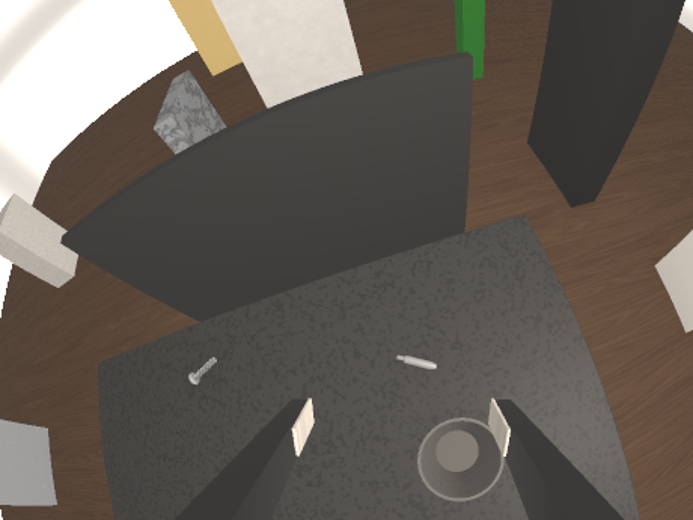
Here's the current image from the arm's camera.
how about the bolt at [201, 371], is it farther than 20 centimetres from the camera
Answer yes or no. yes
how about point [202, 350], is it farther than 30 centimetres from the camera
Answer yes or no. yes
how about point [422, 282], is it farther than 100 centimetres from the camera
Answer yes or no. no
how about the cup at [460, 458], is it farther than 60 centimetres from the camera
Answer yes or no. no
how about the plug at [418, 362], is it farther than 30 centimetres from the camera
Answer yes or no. yes
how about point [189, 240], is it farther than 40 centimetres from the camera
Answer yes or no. yes
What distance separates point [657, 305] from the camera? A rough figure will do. 96 centimetres
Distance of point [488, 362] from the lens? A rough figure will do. 37 centimetres
